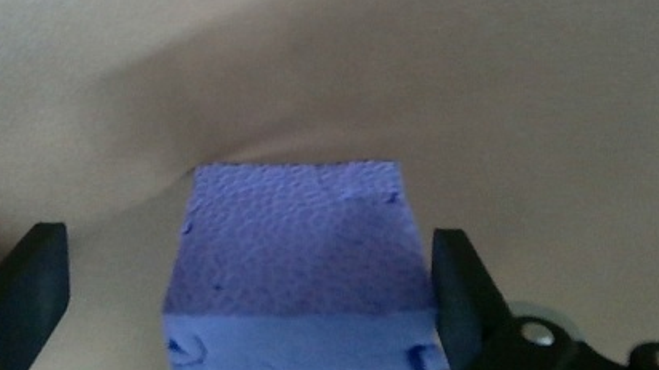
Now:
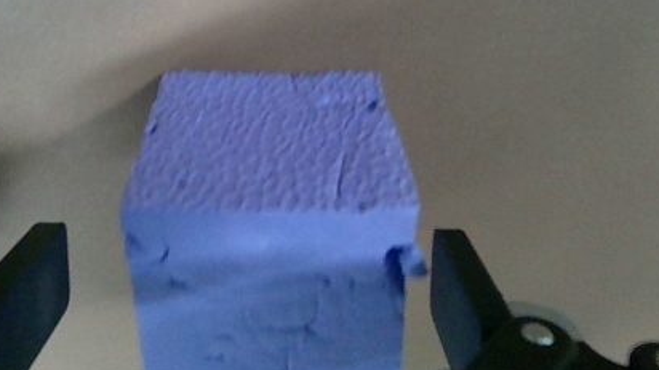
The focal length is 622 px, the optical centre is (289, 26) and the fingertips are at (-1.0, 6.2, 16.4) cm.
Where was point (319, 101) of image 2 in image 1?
[342, 194]
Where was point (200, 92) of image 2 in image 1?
[231, 186]
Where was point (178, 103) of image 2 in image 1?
[211, 199]
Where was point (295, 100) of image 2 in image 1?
[320, 193]
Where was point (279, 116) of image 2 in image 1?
[305, 211]
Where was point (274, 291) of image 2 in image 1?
out of view
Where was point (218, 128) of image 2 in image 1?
[249, 227]
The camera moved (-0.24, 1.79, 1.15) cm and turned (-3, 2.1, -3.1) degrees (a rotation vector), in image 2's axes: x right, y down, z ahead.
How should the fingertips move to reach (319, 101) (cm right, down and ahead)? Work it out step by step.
Same point in image 1: (342, 194)
Lens distortion: small
Corrected for the turn = (342, 194) rotated by (3, -2.1, 3.1) degrees = (310, 161)
Disparity in y = 161 − 101 = 60 px
Pixels from centre = 161 − 26 = 135 px
Depth = (focal length × move down − pixels from centre × move ahead) ÷ disparity = (622 × 1.79 − 135 × 1.15) ÷ 60 = (1113.38 − 155.25) ÷ 60 = 958.13 ÷ 60 = 16.0 cm
Right of the camera = (x − centre x) × depth ÷ focal length = (319 − 289) × 16.0 ÷ 622 = 0.8 cm
Down from the camera = (y − centre y) × depth ÷ focal length = (101 − 26) × 16.0 ÷ 622 = 1.9 cm
From the fingertips = (right, down, depth) − fingertips = (0.8, 1.9, 16.0) − (-1.0, 6.2, 16.4) = (1.8, -4.3, -0.4) cm
Would the fingertips close on that exact spot? no
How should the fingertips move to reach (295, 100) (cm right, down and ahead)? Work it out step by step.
Same point in image 1: (320, 193)
Lens distortion: small
Corrected for the turn = (320, 193) rotated by (3, -2.1, 3.1) degrees = (289, 159)
Disparity in y = 159 − 100 = 59 px
Pixels from centre = 159 − 26 = 133 px
Depth = (focal length × move down − pixels from centre × move ahead) ÷ disparity = (622 × 1.79 − 133 × 1.15) ÷ 59 = (1113.38 − 152.95) ÷ 59 = 960.43 ÷ 59 = 16.3 cm
Right of the camera = (x − centre x) × depth ÷ focal length = (295 − 289) × 16.3 ÷ 622 = 0.2 cm
Down from the camera = (y − centre y) × depth ÷ focal length = (100 − 26) × 16.3 ÷ 622 = 1.9 cm
From the fingertips = (right, down, depth) − fingertips = (0.2, 1.9, 16.3) − (-1.0, 6.2, 16.4) = (1.2, -4.3, -0.1) cm
Would the fingertips close on that exact spot? no
